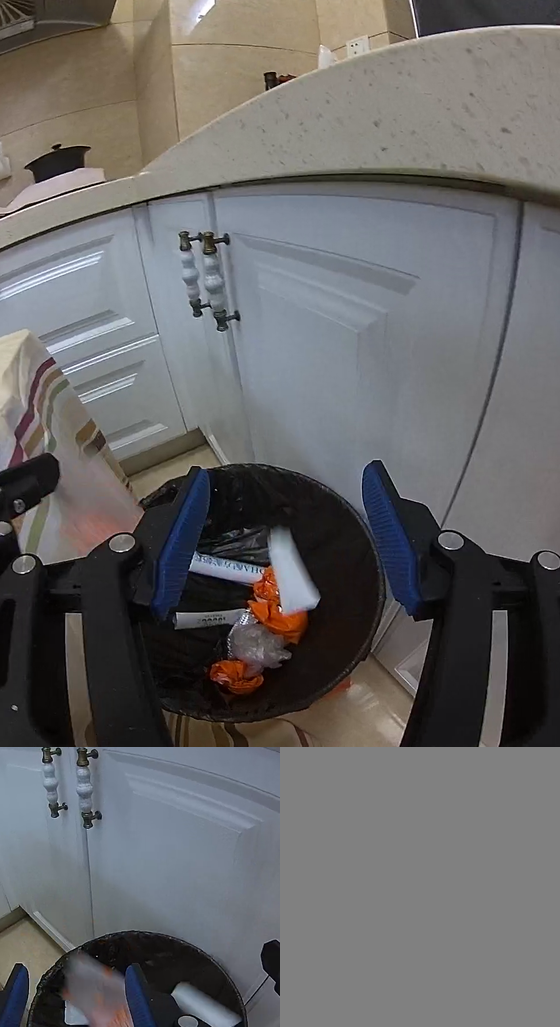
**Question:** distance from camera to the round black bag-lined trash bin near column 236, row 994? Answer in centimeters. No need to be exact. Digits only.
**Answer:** 32

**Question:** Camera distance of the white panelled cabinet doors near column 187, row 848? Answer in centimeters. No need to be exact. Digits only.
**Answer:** 32

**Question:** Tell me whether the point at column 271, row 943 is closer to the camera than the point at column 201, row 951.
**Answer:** yes

